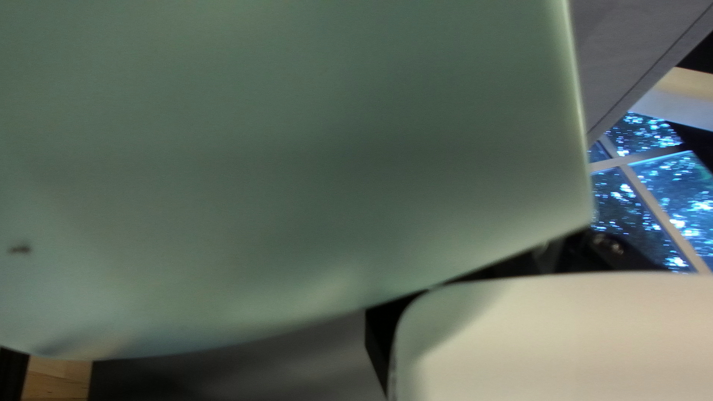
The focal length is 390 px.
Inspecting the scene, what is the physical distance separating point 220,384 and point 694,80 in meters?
1.845

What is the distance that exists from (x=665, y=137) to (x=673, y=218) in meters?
0.409

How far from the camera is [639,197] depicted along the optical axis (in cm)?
155.5

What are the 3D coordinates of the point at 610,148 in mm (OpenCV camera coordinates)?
(1108, -220, 1680)

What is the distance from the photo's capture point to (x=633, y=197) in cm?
155.9

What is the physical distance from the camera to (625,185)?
1.588 m

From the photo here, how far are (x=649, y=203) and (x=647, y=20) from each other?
4.655 ft

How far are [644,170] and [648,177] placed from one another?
31 millimetres

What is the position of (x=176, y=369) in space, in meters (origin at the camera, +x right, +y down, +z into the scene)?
(-0.354, 0.346, 0.799)

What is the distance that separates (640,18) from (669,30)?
0.048m

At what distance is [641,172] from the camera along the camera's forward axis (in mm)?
1614

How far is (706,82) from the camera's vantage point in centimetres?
144.9

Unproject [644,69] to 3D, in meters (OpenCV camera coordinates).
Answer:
(0.361, -0.162, 0.485)

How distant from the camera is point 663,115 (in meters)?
1.517

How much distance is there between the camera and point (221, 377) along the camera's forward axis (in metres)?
0.790

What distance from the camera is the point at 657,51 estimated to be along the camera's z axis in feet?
1.502

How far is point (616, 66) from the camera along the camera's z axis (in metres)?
0.478
